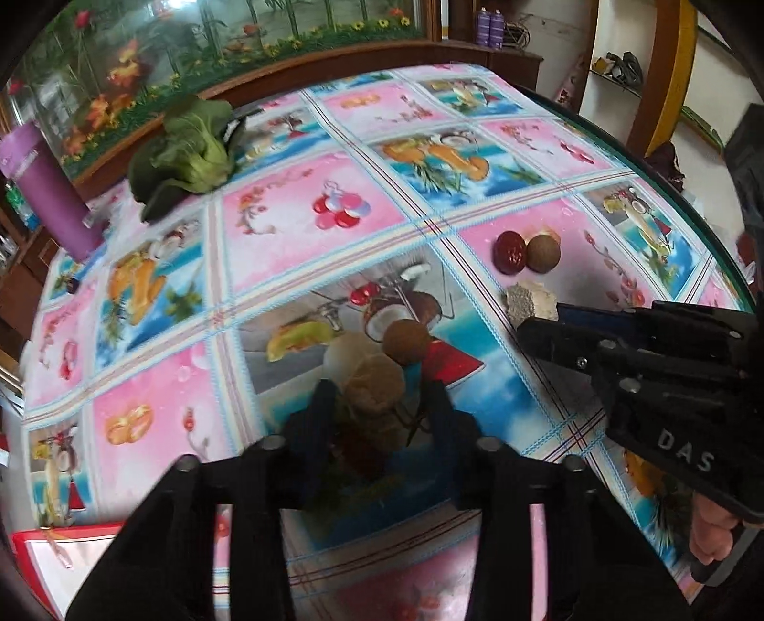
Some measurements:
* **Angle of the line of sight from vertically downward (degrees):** 31
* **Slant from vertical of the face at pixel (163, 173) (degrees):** 38
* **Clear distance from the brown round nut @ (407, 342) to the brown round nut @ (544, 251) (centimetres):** 8.0
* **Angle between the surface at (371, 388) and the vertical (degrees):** 84
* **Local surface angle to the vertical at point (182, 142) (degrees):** 27
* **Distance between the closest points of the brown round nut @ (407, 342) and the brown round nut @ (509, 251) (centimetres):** 6.4
